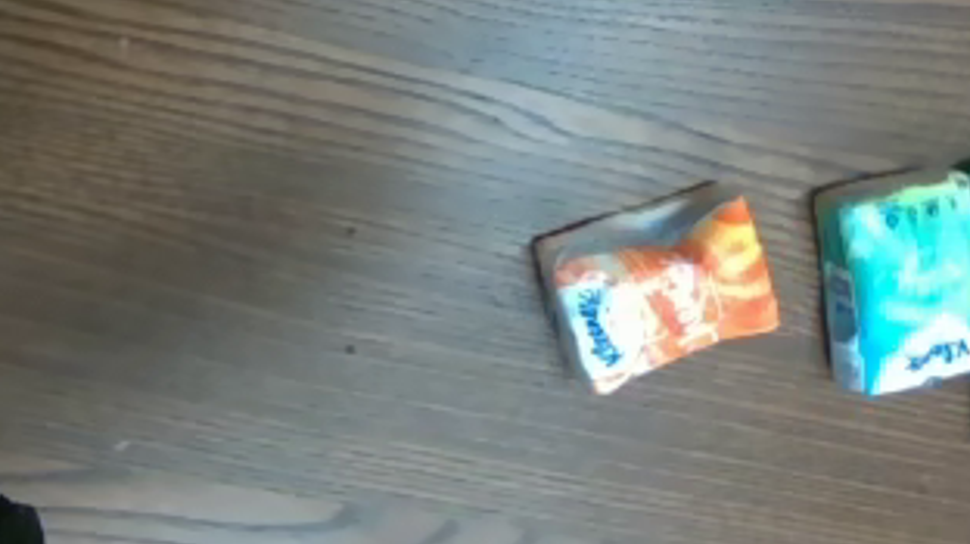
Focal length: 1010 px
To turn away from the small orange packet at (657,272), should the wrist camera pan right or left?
Left
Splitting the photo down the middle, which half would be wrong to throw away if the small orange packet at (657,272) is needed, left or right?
Right
